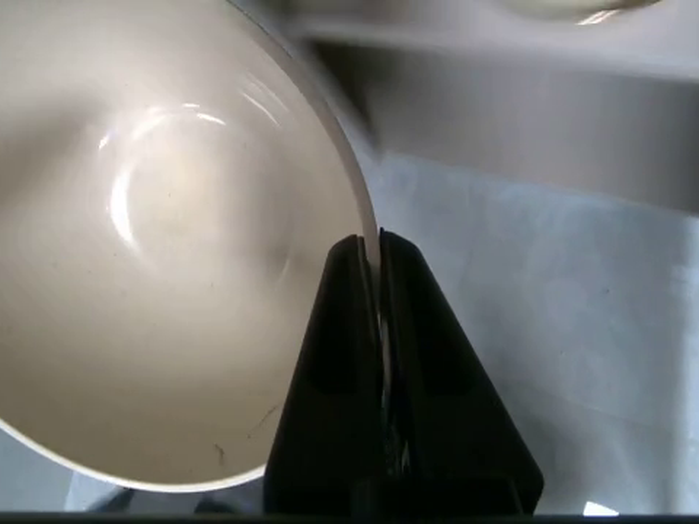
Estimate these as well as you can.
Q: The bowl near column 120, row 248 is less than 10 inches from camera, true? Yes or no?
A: Yes
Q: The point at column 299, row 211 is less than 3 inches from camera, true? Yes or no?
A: No
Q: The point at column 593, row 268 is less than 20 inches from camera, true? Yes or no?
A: No
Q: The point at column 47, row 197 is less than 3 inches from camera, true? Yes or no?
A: No
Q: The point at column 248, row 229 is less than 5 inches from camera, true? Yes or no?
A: No
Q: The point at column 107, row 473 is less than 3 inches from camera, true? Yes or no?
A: No
